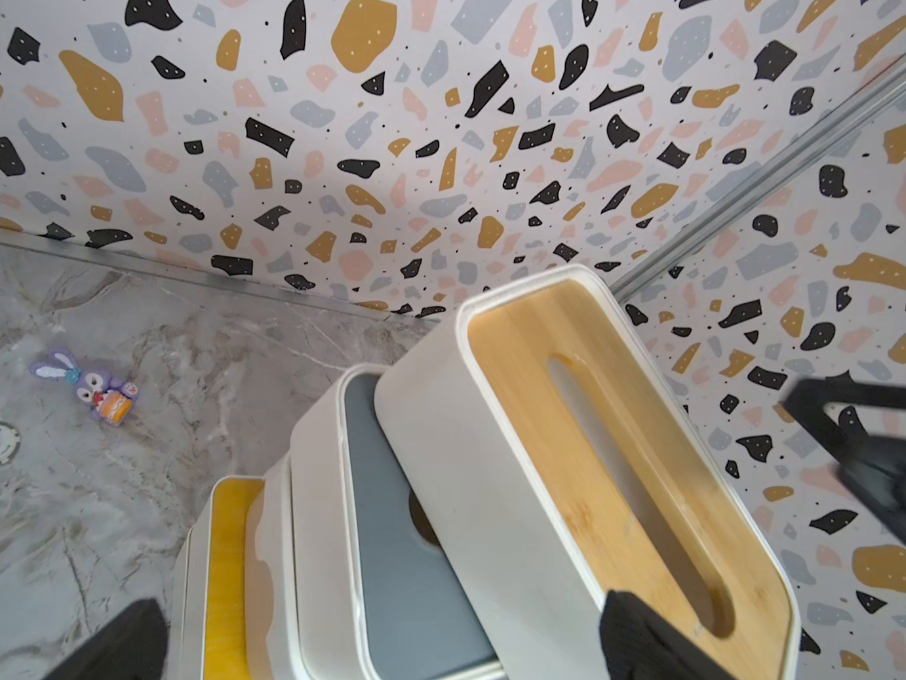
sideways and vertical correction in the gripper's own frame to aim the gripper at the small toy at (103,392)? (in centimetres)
28.3 left; 13.0 down
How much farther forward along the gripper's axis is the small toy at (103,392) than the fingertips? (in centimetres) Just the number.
32.2
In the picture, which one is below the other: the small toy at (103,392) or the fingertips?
the fingertips
